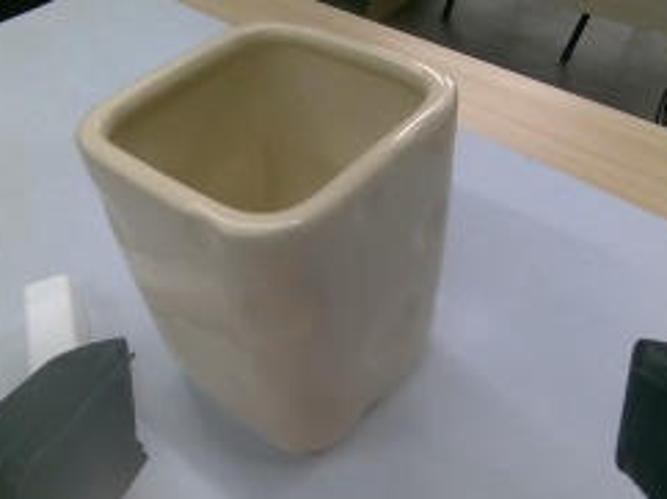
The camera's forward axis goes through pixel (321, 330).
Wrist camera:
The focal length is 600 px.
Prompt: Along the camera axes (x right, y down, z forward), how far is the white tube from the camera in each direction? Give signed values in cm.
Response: (-10.4, -0.5, 23.2)

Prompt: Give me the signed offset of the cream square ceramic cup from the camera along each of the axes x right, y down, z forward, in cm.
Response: (-0.8, -2.1, 12.5)

